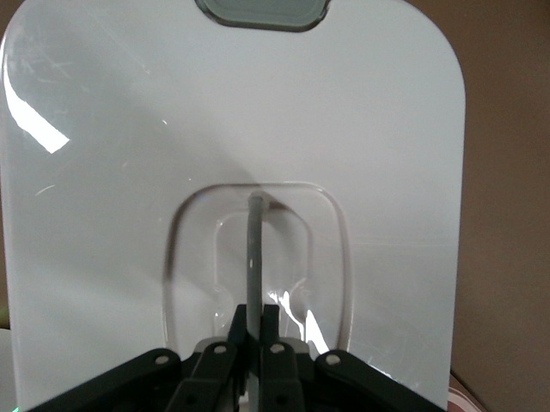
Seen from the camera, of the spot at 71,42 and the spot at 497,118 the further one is the spot at 497,118.
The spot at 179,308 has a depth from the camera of 175 mm.
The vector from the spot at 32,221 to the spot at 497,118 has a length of 514 mm.
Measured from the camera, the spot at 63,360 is 167 mm away.
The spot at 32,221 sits 155 mm from the camera.
